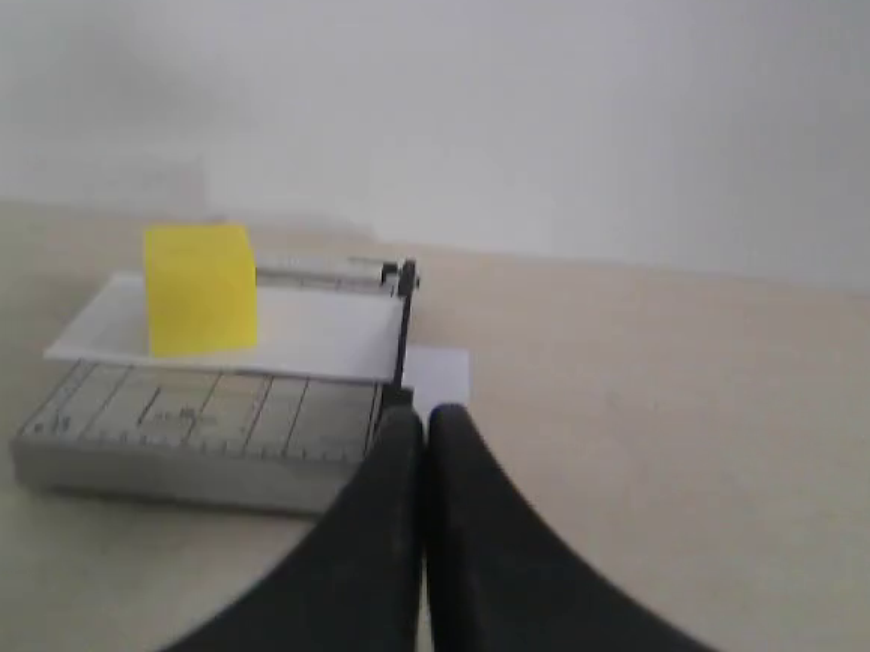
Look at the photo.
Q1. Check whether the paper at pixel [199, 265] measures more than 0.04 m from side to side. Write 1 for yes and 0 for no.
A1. 1

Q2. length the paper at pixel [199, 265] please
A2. I'd guess 0.084 m.

